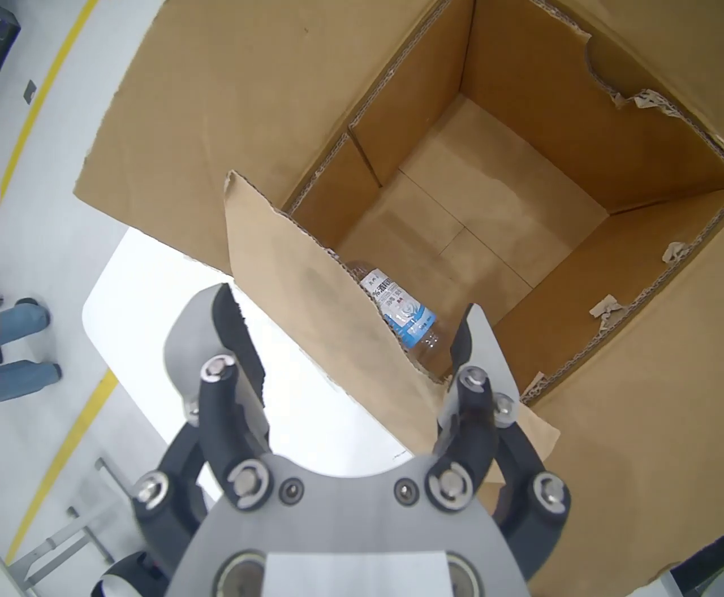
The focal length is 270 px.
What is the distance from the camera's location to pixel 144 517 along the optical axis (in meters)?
0.060

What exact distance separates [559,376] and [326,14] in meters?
0.278

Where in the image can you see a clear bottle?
[405,318]

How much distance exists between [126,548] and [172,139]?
2.517 meters

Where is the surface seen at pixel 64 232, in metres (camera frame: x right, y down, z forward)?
(-1.565, -0.381, 1.359)

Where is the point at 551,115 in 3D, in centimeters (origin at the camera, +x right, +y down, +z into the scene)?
(18.7, -17.5, 23.7)

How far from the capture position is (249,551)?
0.161 ft

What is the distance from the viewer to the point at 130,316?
0.487 meters

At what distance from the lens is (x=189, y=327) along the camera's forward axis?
0.286 ft

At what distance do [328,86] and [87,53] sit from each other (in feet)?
6.719

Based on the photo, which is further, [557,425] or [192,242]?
[192,242]

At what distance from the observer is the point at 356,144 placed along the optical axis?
8.66 inches

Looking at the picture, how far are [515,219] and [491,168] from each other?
66 millimetres

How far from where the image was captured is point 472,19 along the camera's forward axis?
0.206 m

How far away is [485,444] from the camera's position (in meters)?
0.069

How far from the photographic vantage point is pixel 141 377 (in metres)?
0.500

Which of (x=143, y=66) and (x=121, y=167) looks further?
(x=121, y=167)

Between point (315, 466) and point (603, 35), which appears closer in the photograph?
point (603, 35)
